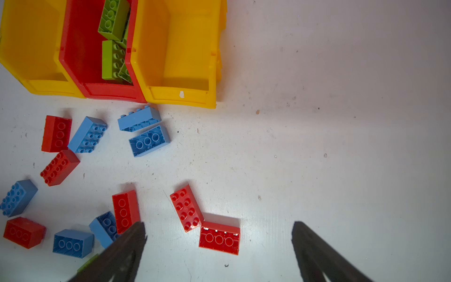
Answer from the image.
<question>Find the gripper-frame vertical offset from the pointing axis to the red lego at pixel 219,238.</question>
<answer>down 15.8 centimeters</answer>
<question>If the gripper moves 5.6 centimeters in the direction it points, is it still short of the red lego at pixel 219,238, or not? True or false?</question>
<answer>true</answer>
